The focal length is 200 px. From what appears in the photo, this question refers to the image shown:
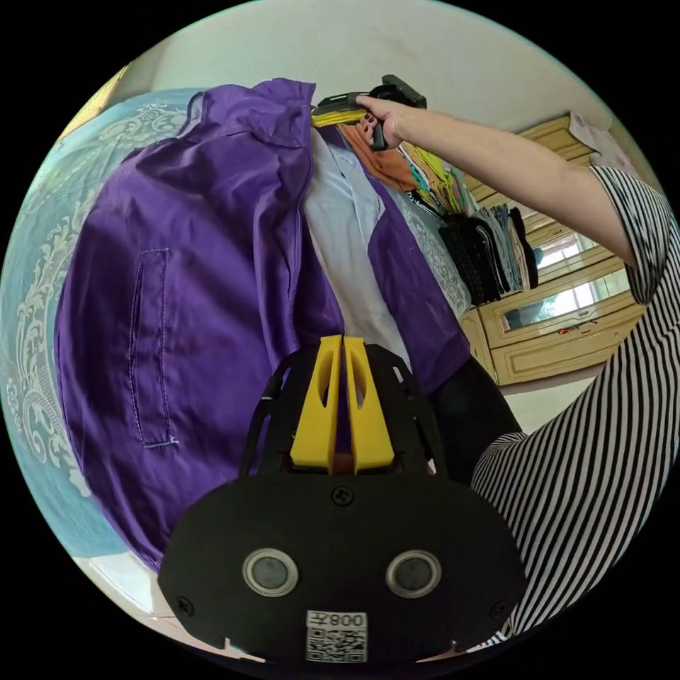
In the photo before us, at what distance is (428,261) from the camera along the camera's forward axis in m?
0.583

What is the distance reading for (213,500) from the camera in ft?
0.137

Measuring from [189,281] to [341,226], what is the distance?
0.283 m

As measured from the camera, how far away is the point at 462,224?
2.494 feet

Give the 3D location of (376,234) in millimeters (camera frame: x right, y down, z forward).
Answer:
(71, -230, 372)

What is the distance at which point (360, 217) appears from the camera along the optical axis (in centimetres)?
37.1

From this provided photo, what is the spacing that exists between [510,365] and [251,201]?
2126mm

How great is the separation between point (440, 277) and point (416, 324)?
1.129ft

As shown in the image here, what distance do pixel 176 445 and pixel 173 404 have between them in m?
0.037

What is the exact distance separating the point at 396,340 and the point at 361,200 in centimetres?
32.0

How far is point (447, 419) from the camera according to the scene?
423mm

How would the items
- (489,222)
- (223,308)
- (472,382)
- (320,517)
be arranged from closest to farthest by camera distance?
(320,517) → (223,308) → (472,382) → (489,222)

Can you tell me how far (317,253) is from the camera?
0.283m

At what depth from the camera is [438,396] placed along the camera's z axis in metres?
0.448

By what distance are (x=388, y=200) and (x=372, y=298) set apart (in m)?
0.348

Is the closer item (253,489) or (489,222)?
(253,489)

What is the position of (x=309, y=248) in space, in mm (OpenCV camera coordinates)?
(-46, -135, 257)

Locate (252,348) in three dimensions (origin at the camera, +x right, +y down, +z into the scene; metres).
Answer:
(-0.091, 0.003, 0.191)

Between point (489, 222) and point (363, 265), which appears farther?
point (489, 222)

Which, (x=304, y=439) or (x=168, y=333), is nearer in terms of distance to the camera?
(x=304, y=439)

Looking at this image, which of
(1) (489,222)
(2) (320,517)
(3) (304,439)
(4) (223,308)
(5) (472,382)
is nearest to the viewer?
(2) (320,517)

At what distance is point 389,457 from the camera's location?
62 mm

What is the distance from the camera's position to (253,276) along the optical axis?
8.12 inches
